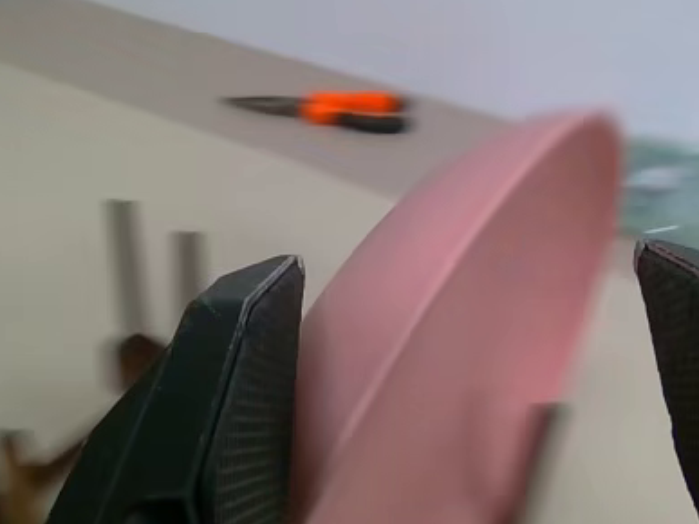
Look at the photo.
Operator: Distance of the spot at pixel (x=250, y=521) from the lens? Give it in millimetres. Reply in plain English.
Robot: The spot at pixel (x=250, y=521) sits 71 millimetres from the camera.
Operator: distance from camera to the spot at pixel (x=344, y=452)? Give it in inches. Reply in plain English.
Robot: Along the camera's viewing axis, the spot at pixel (x=344, y=452) is 3.2 inches out.
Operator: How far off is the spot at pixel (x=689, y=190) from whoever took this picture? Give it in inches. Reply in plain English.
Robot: Along the camera's viewing axis, the spot at pixel (x=689, y=190) is 19.9 inches out.
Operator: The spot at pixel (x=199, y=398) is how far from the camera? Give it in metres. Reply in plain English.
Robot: The range from the camera to the spot at pixel (x=199, y=398) is 0.066 metres.
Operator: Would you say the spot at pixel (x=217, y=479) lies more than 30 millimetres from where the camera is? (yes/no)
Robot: Yes.
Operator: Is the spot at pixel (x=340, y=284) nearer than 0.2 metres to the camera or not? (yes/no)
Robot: Yes.
